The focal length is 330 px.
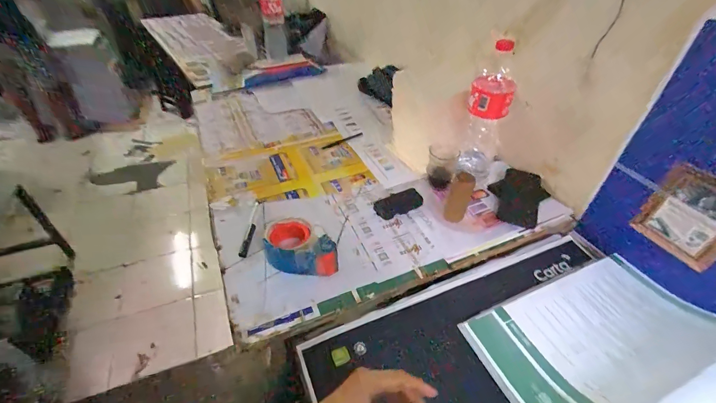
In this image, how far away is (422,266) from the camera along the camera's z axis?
0.618 meters

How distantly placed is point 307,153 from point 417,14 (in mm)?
593

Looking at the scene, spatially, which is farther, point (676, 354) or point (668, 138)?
point (668, 138)

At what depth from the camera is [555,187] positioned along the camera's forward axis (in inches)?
37.23

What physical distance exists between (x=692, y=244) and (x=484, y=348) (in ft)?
1.281

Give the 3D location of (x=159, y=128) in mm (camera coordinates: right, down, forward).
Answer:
(-1450, -536, 2435)

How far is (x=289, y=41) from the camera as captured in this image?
1.840 m

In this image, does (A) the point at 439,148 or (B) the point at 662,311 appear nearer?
(B) the point at 662,311

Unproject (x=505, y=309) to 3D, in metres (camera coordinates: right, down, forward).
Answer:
(0.256, 0.188, 0.579)

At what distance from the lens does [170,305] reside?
1584 mm

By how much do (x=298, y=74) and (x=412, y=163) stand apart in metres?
0.722

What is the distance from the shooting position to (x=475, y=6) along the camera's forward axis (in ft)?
3.520

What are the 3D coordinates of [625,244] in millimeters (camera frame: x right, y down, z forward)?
(522, 83, 650)

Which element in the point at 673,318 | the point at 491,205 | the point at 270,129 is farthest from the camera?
the point at 270,129

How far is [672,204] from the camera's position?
1.871 feet

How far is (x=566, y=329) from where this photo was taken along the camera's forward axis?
55.6 centimetres

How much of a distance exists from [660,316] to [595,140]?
48.4 centimetres

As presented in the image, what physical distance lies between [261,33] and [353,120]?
2.304ft

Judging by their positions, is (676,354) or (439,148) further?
(439,148)

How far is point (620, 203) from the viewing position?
645mm

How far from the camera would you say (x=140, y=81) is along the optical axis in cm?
210.7

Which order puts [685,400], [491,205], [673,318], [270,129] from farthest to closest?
[270,129], [491,205], [673,318], [685,400]

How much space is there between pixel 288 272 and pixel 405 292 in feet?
0.715
